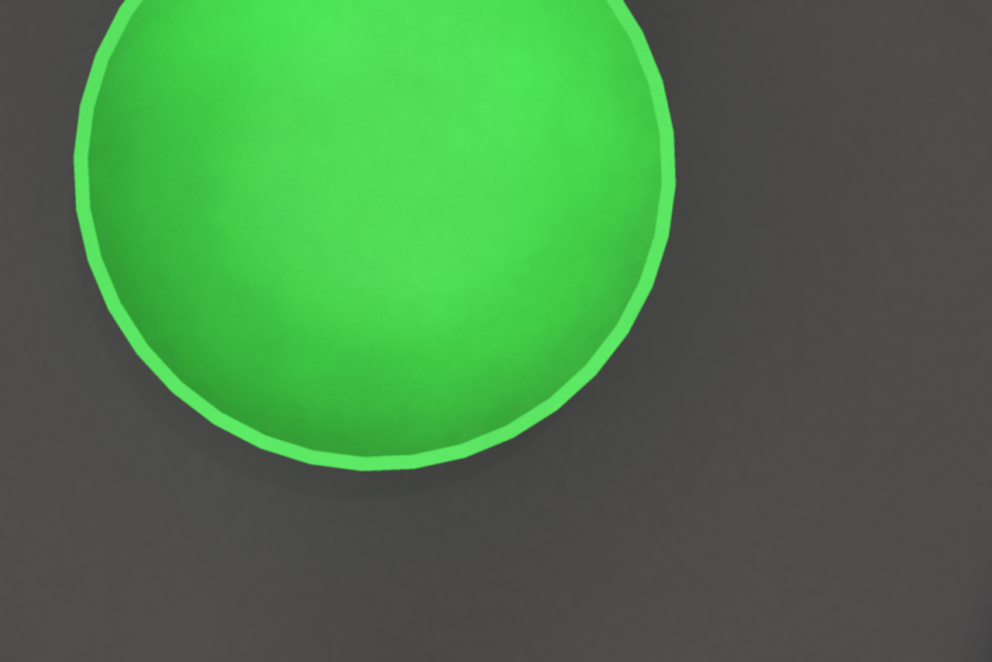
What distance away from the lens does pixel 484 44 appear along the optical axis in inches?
17.76

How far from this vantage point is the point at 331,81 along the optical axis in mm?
456

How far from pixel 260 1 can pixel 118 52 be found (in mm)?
41

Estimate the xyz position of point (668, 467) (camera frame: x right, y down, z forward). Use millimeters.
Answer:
(42, 33, 464)

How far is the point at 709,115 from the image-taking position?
46.1cm

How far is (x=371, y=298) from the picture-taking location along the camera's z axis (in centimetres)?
45.8

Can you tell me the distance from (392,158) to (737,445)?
10.9 centimetres

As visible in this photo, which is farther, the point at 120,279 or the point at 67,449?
the point at 67,449

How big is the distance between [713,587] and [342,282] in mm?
117

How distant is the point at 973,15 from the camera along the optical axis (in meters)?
0.460

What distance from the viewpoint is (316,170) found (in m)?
0.457

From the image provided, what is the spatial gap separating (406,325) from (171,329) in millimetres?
59

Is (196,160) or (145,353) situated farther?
(196,160)

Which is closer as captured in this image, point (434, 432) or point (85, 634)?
point (434, 432)

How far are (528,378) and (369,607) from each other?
0.077 meters

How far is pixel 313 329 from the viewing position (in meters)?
0.454

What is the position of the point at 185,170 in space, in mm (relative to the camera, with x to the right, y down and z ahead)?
(-73, -38, 446)

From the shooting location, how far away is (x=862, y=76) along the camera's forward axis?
1.510 ft

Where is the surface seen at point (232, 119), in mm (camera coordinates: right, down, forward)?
(-63, -50, 452)

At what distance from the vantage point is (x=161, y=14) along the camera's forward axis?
0.423 m

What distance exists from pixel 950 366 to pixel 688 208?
0.075 metres
